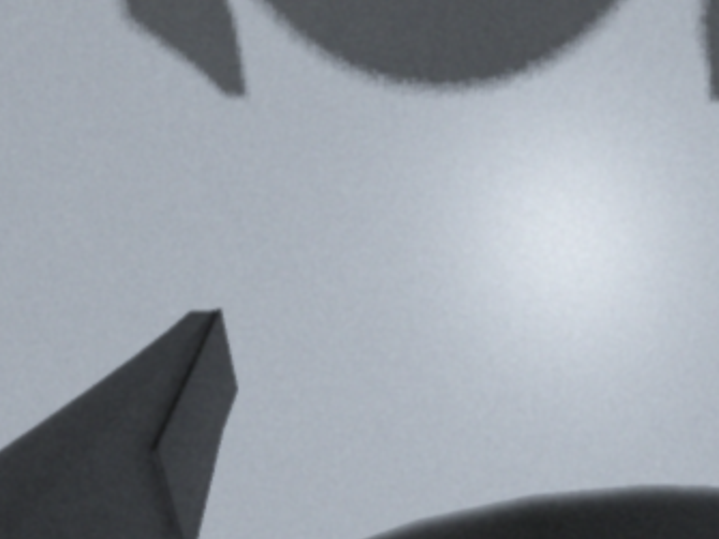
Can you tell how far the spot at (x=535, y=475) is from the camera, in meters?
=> 0.193 m.
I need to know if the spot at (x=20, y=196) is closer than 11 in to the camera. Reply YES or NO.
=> YES.
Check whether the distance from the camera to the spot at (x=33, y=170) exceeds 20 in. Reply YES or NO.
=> NO.
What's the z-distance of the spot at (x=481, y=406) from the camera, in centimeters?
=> 18.4 cm.
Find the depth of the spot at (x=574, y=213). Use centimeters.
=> 15.4 cm.
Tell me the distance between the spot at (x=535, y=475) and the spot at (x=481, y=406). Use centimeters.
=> 2.7 cm.
